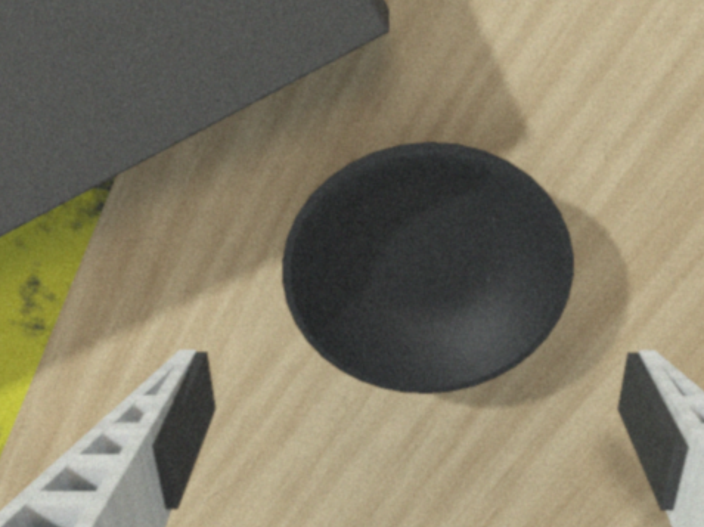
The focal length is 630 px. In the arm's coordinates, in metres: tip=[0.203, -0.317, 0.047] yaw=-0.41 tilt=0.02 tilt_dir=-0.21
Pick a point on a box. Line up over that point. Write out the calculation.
Box: pixel (117, 3)
Going straight down, the gripper lands at: (406, 183)
Gap right in the picture ≈ -0.076 m
Gap up in the picture ≈ 0.067 m
Picture right, in the arm's axes = (cos(yaw), sin(yaw)) = (cos(-0.41), sin(-0.41)) = (0.917, -0.399)
Picture up, in the arm's axes = (-sin(yaw), cos(yaw)) = (0.399, 0.917)
Move = gap right * picture right + gap up * picture up = -0.076 * (0.917, -0.399) + 0.067 * (0.399, 0.917) = (-0.043, 0.092) m
New position = tip + move = (0.203, -0.317) + (-0.043, 0.092) = (0.160, -0.225) m
Distance to move = sqrt((-0.043)^2 + 0.092^2) = 0.102 m
Already lined up (within 0.02 m)? 0.102 >= 0.02, so no
